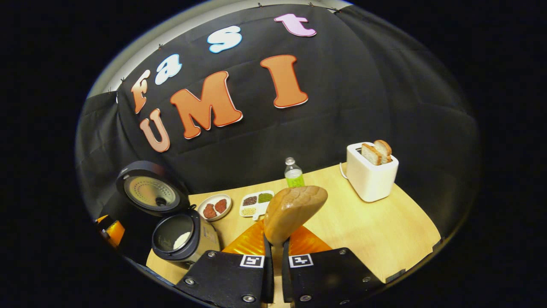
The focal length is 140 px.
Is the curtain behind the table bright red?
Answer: No, the curtain behind the table is black.
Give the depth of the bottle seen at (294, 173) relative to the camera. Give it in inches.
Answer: 17.3 inches or so.
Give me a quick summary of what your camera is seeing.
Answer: A gripper with orange fingers holds a brown, bread-like item above a wooden table with an open cooker, food dishes, a bottle and a white toaster, in front of a black curtain with colourful letters.
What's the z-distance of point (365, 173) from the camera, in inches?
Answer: 13.8 inches from the camera.
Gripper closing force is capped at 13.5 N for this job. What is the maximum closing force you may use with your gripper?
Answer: 13.5 N
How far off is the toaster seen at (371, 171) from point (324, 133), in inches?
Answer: About 14.0 inches, straight-line.
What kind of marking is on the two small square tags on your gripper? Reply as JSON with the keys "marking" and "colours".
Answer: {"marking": "square fiducial-style pattern", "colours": ["black", "white"]}
